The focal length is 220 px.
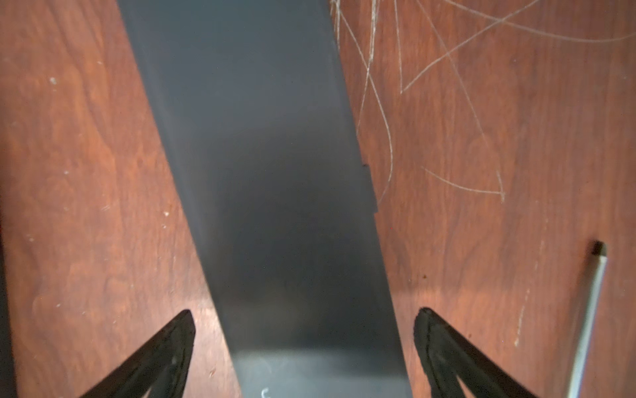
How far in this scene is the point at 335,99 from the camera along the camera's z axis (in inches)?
3.86

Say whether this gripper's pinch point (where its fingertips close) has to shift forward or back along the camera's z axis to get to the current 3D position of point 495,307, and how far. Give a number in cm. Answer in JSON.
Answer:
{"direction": "forward", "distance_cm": 2.0}

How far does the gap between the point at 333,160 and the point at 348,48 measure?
4.5cm

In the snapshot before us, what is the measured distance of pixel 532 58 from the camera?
0.098 m

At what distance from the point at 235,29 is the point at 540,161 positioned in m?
0.149

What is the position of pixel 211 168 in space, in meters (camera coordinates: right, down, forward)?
(-0.043, -0.011, 0.101)

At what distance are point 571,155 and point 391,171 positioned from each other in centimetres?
8.6

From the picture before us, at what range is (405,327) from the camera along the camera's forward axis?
0.116 m

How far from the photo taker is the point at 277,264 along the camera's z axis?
0.107m

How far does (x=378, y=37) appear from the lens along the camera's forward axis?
0.313 feet

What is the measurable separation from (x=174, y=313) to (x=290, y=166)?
0.296ft

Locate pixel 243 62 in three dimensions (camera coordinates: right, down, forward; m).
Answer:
(-0.026, -0.052, 0.094)

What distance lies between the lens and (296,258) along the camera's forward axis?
0.107 meters

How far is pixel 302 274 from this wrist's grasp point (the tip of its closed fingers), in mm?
20

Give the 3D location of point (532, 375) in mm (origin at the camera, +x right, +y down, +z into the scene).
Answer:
(125, 93, 123)

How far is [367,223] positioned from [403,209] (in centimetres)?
1.8

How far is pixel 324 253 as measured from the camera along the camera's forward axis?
0.107 m

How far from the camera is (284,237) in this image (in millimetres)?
105

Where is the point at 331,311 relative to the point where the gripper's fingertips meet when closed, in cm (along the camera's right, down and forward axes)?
(1.2, 0.3, 1.6)

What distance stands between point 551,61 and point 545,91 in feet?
0.039

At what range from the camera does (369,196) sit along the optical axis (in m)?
0.105

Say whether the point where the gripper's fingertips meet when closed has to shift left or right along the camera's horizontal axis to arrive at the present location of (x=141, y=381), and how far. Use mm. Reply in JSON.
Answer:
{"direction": "left", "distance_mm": 47}
